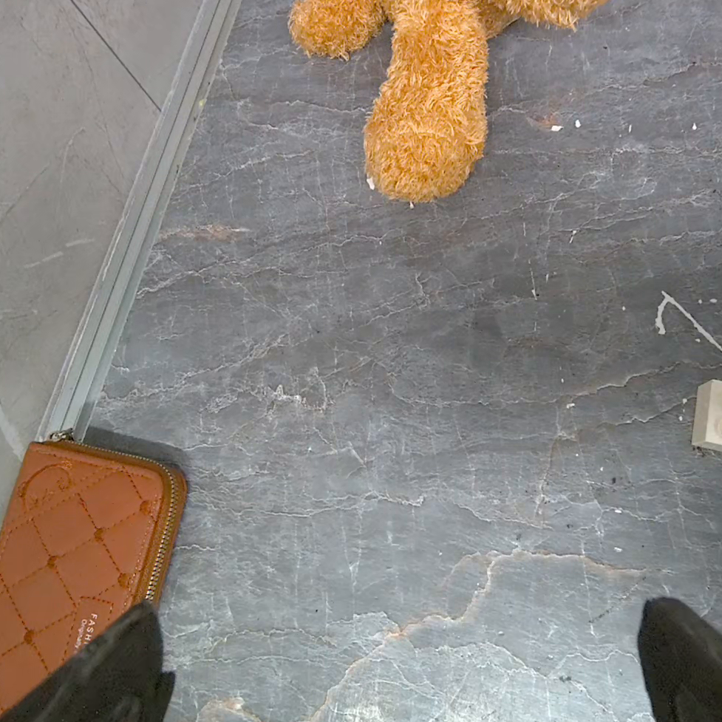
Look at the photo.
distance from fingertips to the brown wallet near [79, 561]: 10.3 inches
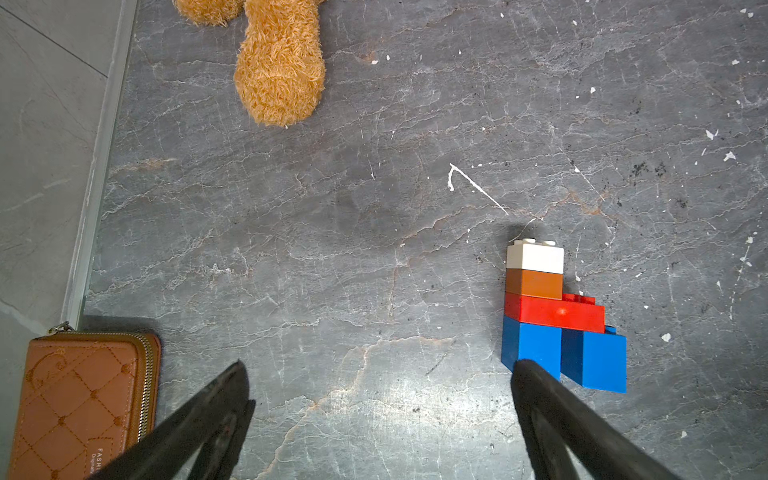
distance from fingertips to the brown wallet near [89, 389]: 10.9 inches
